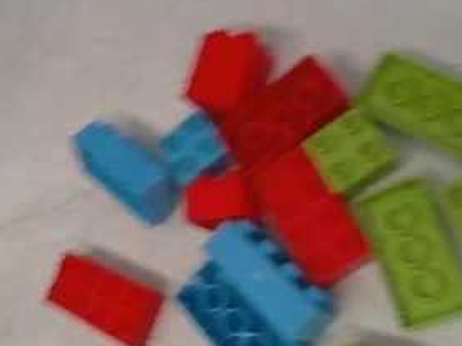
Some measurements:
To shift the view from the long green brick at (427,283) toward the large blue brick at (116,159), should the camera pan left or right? left
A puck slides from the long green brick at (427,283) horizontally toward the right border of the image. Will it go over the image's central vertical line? no
